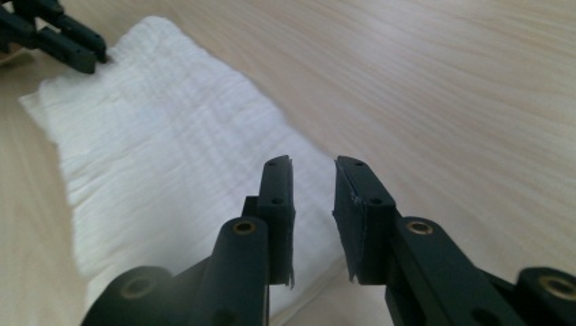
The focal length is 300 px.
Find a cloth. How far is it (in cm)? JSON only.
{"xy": [155, 136], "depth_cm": 21.1}
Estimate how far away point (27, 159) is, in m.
0.221
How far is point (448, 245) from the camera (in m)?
0.061
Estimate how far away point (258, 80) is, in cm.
22.7
